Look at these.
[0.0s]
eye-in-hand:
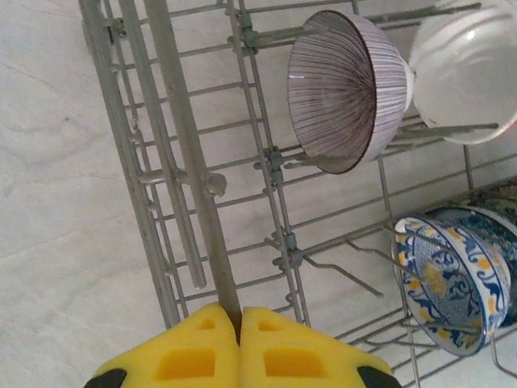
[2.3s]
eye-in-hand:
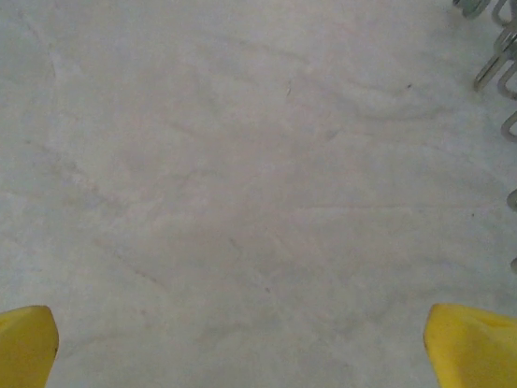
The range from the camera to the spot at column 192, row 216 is 183 mm.
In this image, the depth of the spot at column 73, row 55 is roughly 230 mm.
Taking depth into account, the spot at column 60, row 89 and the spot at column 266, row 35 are 141 mm apart.
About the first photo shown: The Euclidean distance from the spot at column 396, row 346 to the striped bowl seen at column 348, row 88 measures 297 mm.
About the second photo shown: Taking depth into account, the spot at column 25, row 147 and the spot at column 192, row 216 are 102 mm apart.
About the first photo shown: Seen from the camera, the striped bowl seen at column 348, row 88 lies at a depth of 255 mm.
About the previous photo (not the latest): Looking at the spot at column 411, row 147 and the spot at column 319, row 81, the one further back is the spot at column 411, row 147.
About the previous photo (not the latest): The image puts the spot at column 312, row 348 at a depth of 71 mm.
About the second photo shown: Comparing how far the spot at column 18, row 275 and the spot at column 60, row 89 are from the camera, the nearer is the spot at column 18, row 275.
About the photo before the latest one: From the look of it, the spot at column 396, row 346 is 409 mm from the camera.
